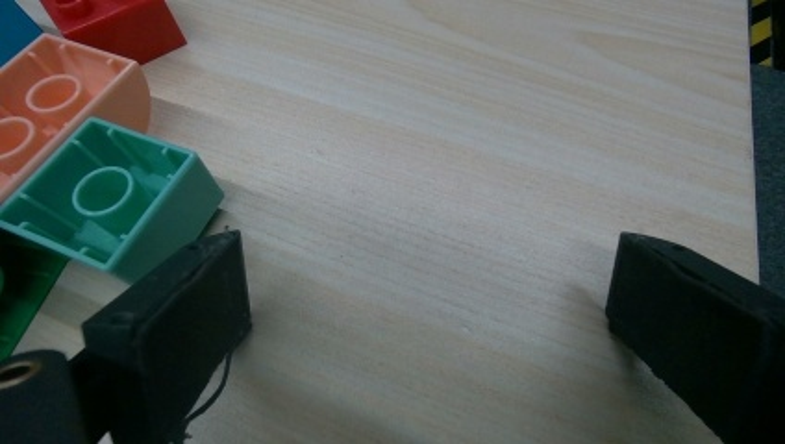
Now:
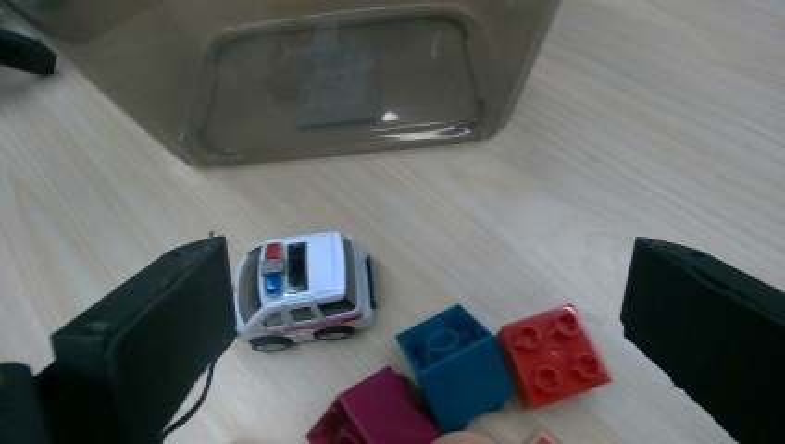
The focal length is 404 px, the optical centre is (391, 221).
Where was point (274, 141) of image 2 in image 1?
out of view
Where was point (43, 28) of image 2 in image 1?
moved
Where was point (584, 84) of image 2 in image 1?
out of view
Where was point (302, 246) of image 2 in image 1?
out of view
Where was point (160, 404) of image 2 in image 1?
on the gripper
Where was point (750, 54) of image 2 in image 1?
out of view
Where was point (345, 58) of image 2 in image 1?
out of view
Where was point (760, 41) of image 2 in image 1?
out of view
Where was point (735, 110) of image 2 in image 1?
out of view
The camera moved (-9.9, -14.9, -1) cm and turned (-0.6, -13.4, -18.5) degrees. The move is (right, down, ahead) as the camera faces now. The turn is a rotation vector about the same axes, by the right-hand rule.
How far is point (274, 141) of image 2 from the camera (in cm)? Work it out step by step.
In image 1: out of view, so can't triangulate
Estimated depth: about 23.5 cm
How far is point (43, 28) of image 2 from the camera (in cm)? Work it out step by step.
In image 1: it moved, so can't triangulate
Estimated depth: about 14.6 cm
